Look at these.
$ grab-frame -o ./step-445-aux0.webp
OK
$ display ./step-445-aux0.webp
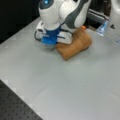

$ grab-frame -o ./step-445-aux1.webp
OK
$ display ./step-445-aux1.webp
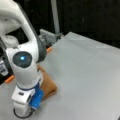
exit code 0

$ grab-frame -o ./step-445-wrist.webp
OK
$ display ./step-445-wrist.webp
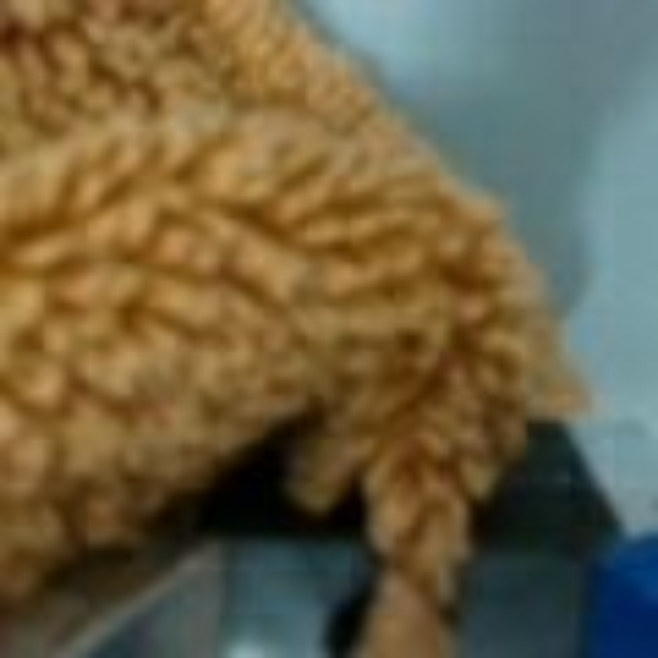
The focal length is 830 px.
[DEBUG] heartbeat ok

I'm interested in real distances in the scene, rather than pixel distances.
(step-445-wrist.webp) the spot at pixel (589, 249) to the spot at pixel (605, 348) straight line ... 0.5 inches
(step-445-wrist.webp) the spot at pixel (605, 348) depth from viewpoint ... 4.3 inches
